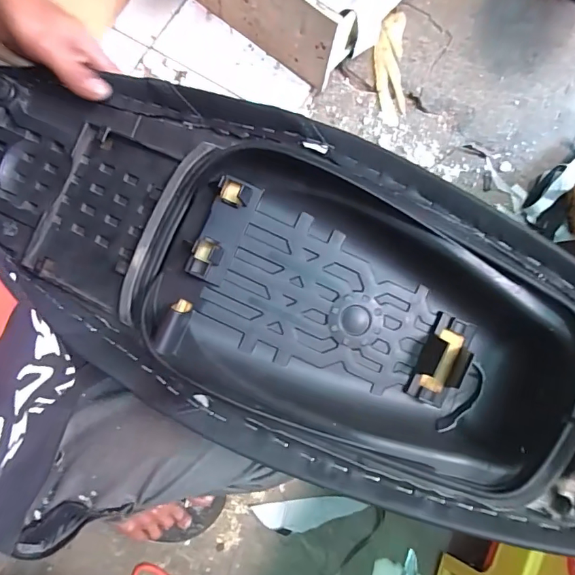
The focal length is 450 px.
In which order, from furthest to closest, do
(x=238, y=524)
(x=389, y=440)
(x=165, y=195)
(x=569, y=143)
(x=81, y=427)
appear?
(x=569, y=143) → (x=238, y=524) → (x=81, y=427) → (x=165, y=195) → (x=389, y=440)

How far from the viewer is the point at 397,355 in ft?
1.238

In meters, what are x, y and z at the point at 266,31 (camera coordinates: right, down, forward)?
(-0.036, -0.444, 0.776)

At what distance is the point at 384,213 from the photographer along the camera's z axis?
13.52 inches

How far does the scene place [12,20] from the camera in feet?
1.293

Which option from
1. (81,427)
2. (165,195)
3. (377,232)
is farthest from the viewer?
(81,427)

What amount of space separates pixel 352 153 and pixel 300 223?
0.234ft

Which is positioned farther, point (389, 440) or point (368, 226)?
point (368, 226)

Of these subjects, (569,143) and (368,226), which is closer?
(368,226)

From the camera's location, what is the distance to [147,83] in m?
0.421

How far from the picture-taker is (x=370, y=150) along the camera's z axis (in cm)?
36.2

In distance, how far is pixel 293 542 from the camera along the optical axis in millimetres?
669

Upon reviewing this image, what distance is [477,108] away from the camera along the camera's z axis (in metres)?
0.827

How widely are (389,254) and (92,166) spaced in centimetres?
30.2

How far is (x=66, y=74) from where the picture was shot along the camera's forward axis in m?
0.411

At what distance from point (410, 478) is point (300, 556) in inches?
17.21

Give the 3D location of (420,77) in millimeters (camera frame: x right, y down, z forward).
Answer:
(252, -395, 835)

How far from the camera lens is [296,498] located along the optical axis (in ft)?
2.226

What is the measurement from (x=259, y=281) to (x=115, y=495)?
267 mm

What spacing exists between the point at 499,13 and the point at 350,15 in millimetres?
343

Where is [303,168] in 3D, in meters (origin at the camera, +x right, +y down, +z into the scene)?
(0.013, -0.093, 0.347)

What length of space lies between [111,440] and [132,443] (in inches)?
0.92

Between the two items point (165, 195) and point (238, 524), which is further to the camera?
point (238, 524)
